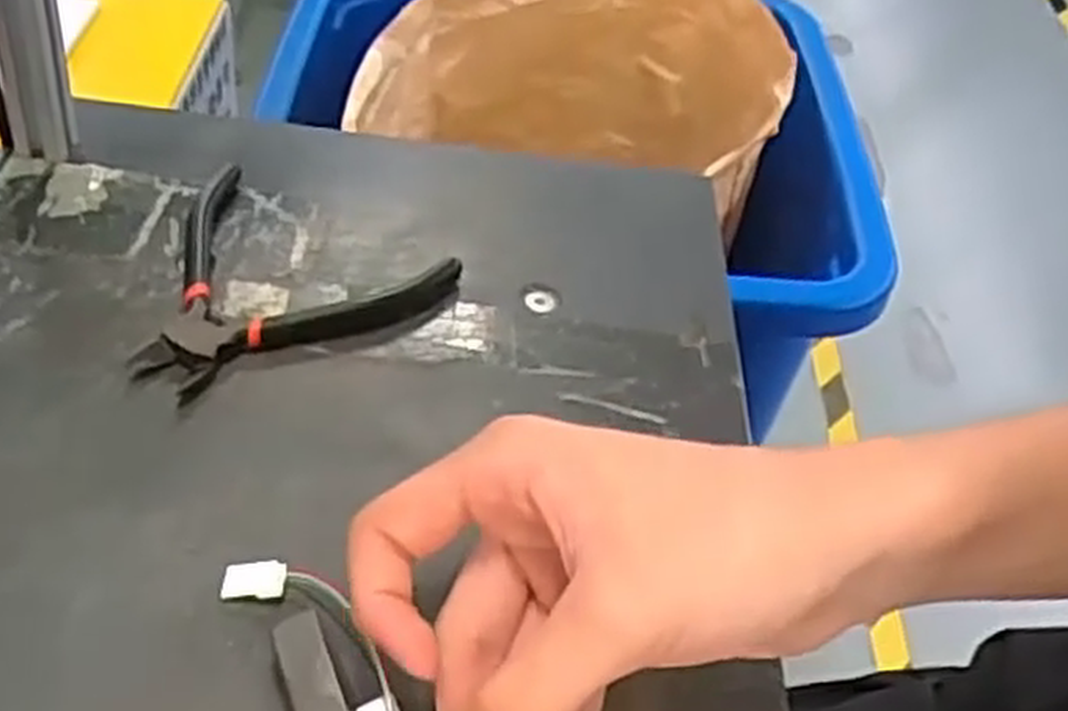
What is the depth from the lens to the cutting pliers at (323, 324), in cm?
39.9
